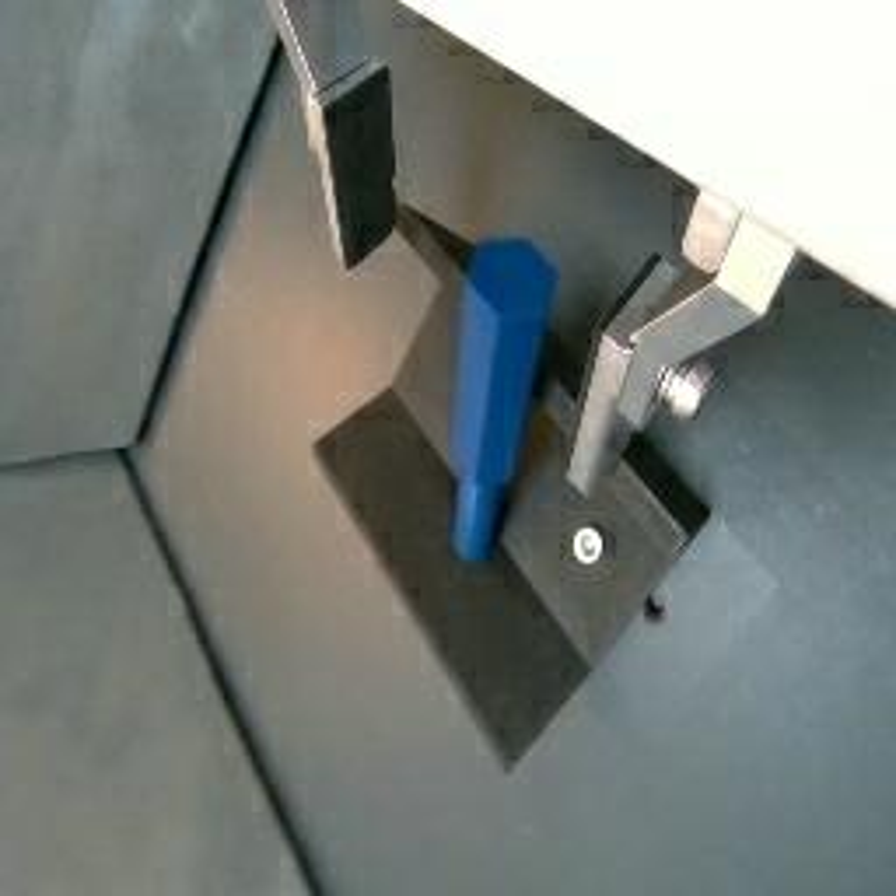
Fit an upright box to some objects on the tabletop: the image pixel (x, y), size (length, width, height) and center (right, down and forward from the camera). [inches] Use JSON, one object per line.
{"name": "black metal block", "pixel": [488, 628], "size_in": [4.6, 1.0, 1.4], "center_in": [0.0, 1.2, 8.4]}

